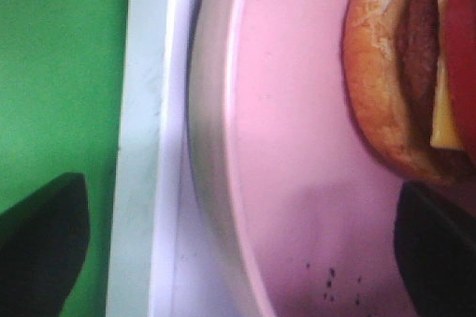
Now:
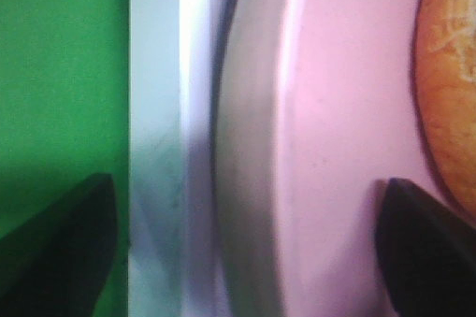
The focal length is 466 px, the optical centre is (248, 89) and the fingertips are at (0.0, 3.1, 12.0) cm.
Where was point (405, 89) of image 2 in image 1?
[336, 55]
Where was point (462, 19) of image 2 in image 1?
[375, 2]
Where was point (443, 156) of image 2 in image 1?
[358, 104]
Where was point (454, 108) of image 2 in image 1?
[366, 67]
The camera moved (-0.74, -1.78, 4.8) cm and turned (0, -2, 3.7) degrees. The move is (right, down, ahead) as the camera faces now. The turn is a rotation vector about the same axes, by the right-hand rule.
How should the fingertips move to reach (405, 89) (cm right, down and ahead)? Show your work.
Match in image 1: (336, 55)
Lens distortion: small
Corrected for the turn = (336, 55) rotated by (0, 2, -3.7) degrees = (351, 49)
Shift in x = 351 − 405 = -54 px
Pixels from centre = 351 − 248 = 103 px
Depth = (focal length × move right − pixels from centre × move ahead) / shift = (466 × (-0.74) − 103 × 4.8) / (-54) = (-344.84 − 494.4) / (-54) = -839.24 / (-54) = 15.5 cm
Right of the camera = (x − centre x) × depth / focal length = (405 − 248) × 15.5 / 466 = 5.2 cm
Down from the camera = (y − centre y) × depth / focal length = (89 − 89) × 15.5 / 466 = 0.0 cm
From the fingertips = (right, down, depth) − fingertips = (5.2, 0.0, 15.5) − (0.0, 3.1, 12.0) = (5.2, -3.1, 3.5) cm
If I closed now, would that point be between the fingertips? no
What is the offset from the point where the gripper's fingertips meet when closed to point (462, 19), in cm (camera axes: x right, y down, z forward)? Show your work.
Match in image 1: (375, 2)
Lens distortion: small
Corrected for the turn = (375, 2) rotated by (0, 2, -3.7) degrees = (387, -7)
Shift in x = 387 − 462 = -75 px
Pixels from centre = 387 − 248 = 139 px
Depth = (focal length × move right − pixels from centre × move ahead) / shift = (466 × (-0.74) − 139 × 4.8) / (-75) = (-344.84 − 667.2) / (-75) = -1012.04 / (-75) = 13.5 cm
Right of the camera = (x − centre x) × depth / focal length = (462 − 248) × 13.5 / 466 = 6.2 cm
Down from the camera = (y − centre y) × depth / focal length = (19 − 89) × 13.5 / 466 = -2.0 cm
From the fingertips = (right, down, depth) − fingertips = (6.2, -2.0, 13.5) − (0.0, 3.1, 12.0) = (6.2, -5.1, 1.5) cm
If I closed now, would that point be between the fingertips? no
